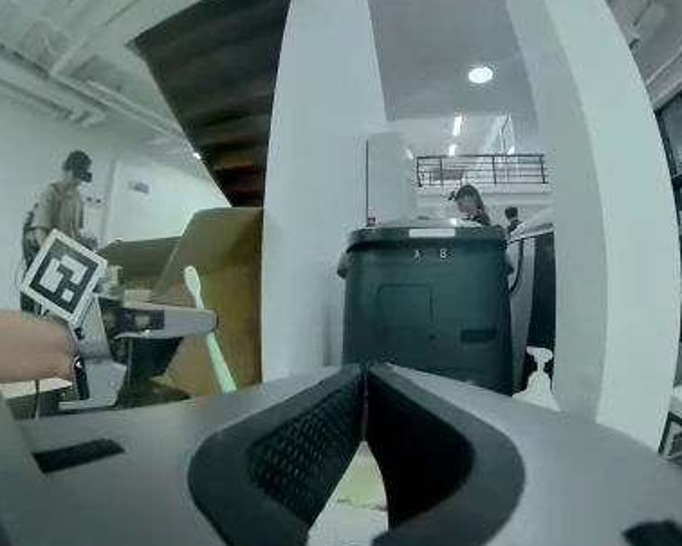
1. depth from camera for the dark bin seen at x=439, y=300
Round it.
Roughly 0.78 m.
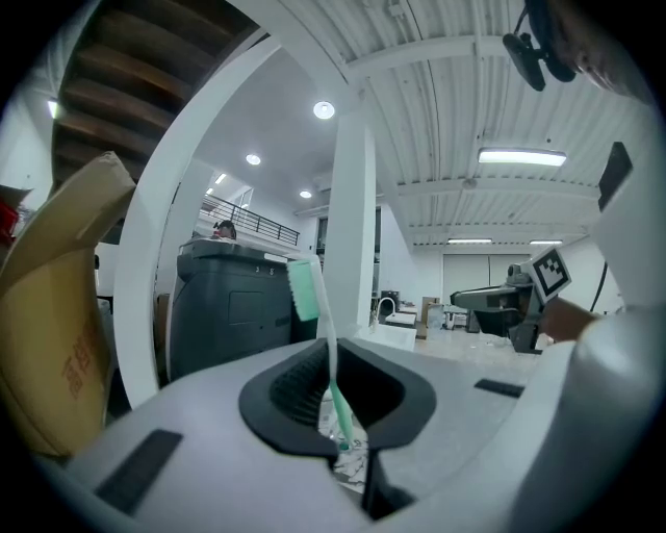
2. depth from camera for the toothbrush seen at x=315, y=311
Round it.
Roughly 0.10 m.
